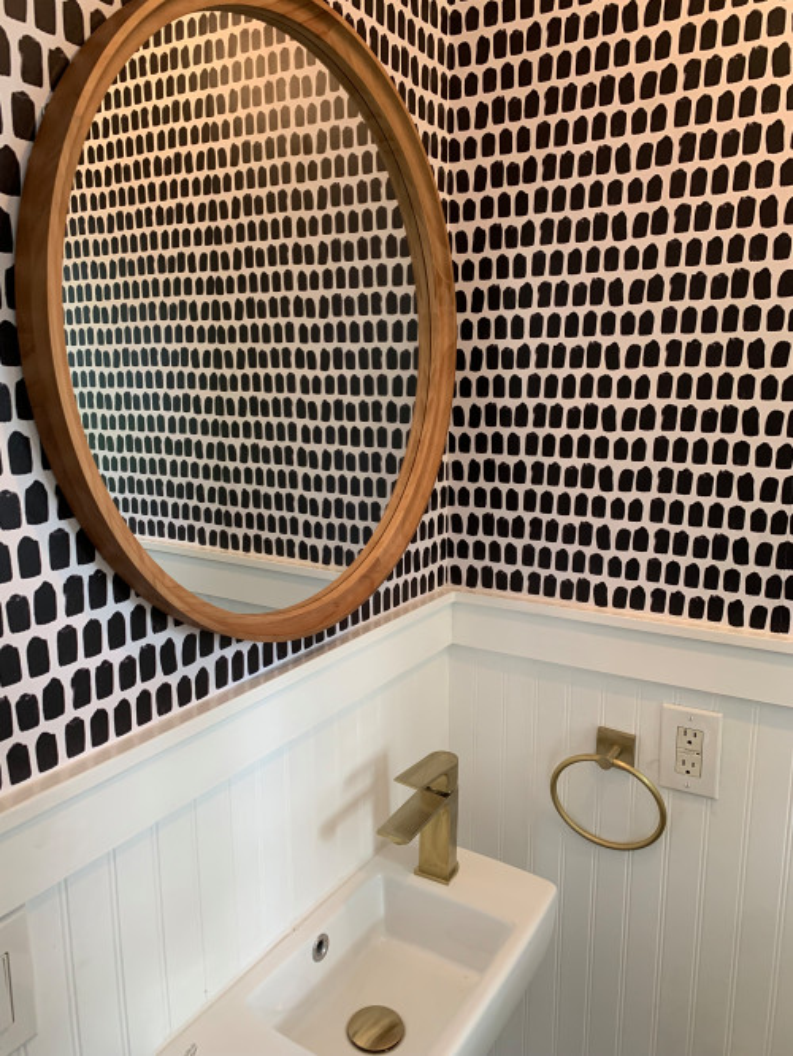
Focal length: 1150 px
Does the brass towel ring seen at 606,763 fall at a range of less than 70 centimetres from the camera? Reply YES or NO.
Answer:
NO
